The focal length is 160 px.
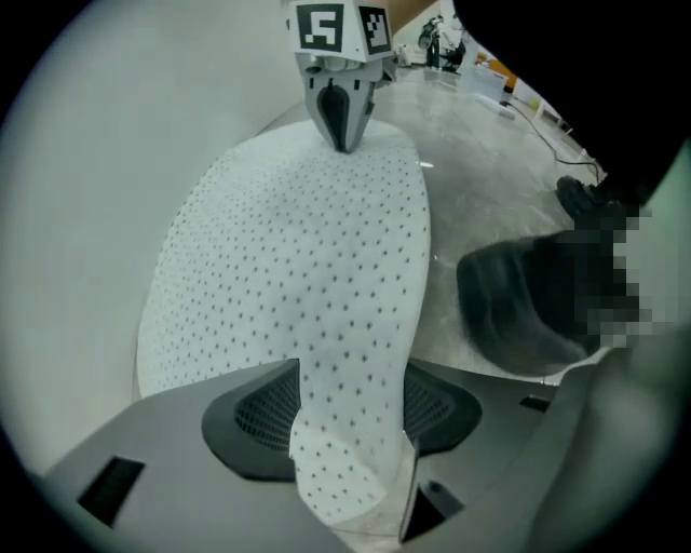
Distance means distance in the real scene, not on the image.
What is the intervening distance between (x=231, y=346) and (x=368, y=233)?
0.527 feet

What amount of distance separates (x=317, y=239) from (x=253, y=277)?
7.2cm

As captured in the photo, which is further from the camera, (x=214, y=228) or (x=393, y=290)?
(x=214, y=228)

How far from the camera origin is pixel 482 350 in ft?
0.31

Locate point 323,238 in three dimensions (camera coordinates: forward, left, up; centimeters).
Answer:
(15.0, 1.9, 3.7)

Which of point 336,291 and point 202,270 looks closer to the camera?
point 336,291

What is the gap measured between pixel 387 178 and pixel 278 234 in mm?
140

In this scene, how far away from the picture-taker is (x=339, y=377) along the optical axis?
0.309 feet

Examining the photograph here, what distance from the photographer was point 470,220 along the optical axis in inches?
5.60

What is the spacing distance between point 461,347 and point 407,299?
0.06 metres

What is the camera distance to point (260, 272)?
146mm

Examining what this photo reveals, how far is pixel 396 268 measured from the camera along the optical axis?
0.362ft

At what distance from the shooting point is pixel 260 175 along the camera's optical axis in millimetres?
217

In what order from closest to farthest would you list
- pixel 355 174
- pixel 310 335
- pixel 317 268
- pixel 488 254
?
pixel 488 254 < pixel 310 335 < pixel 317 268 < pixel 355 174

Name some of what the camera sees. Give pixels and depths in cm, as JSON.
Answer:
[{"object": "mat", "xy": [293, 271], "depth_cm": 14.1}]

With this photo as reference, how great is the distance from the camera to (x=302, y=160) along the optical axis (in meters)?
0.21

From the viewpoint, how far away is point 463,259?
0.362 ft

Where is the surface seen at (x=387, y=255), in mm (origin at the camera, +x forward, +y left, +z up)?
(115, -31, 16)
